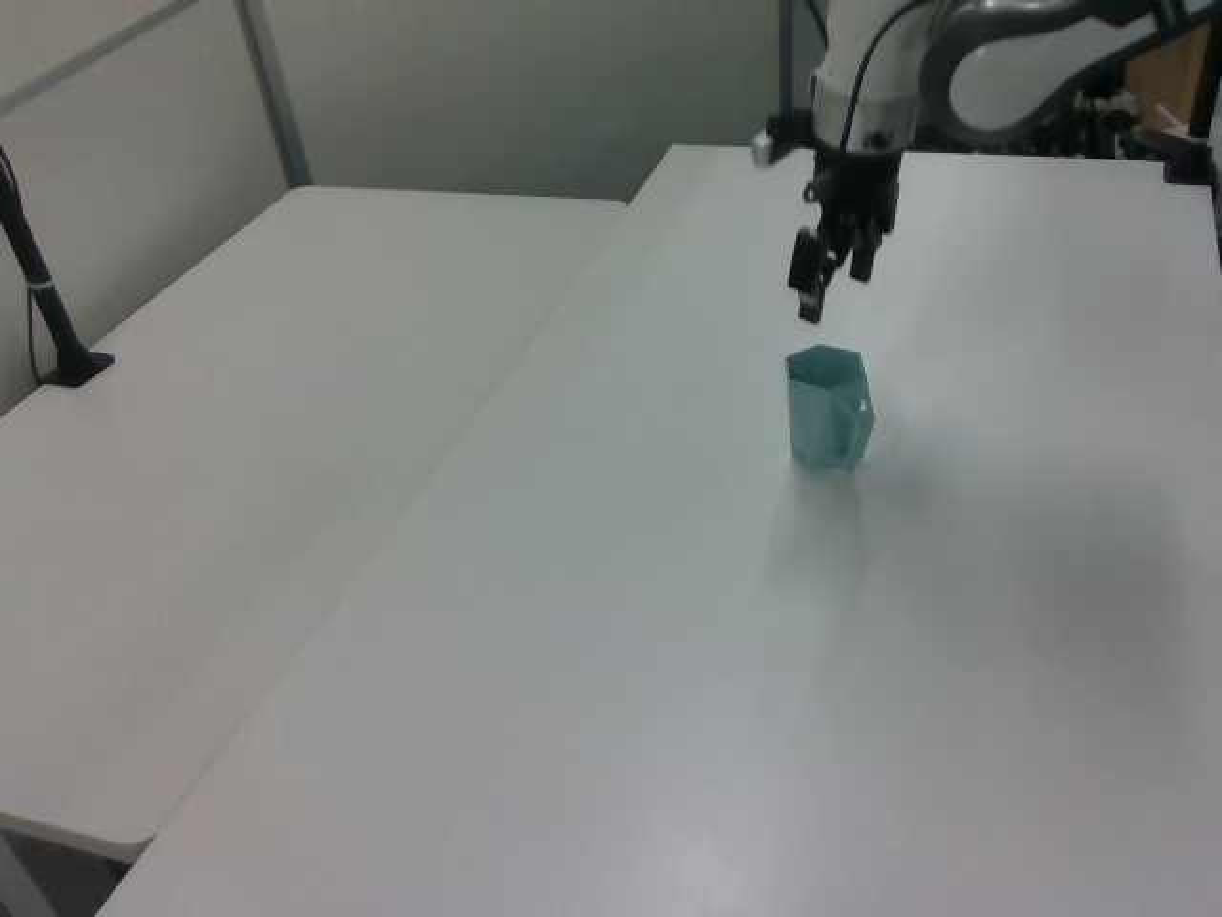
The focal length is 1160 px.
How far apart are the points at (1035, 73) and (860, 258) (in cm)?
32.8
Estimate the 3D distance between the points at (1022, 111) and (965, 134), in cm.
4.4
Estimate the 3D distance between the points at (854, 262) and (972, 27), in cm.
33.7
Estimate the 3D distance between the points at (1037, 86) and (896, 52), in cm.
13.2
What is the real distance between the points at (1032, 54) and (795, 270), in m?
0.288
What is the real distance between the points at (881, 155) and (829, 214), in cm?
6.6
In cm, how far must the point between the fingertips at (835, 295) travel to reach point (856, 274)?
4.3
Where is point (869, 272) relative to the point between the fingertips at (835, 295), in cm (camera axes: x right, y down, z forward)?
3.6, -2.4, 1.3
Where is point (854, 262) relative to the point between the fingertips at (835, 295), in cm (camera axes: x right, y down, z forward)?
2.3, -3.5, 1.9
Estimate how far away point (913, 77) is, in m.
0.955
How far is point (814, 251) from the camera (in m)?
1.033
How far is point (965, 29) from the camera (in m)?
0.840
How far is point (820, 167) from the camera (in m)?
1.028
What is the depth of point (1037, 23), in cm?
82.3
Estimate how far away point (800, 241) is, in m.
1.038
